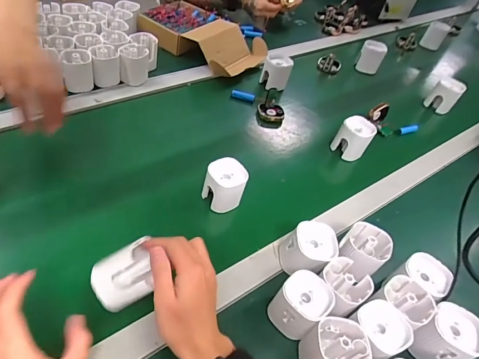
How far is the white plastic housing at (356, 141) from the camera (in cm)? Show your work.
Endpoints: (367, 119), (341, 158)
Real span ≈ 9.0 cm
Span in the image = √((367 - 341)² + (158 - 119)²) = 47 px
Focal length ≈ 360 px
Distance from the camera = focal length · real span / span in the image = 360 · 9.0 / 47 = 68.9 cm
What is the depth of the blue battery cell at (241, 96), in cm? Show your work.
Endpoints: (231, 92), (254, 99)
Real span ≈ 5.4 cm
Span in the image = √((254 - 231)² + (99 - 92)²) = 24 px
Distance from the camera = focal length · real span / span in the image = 360 · 5.4 / 24 = 81.0 cm
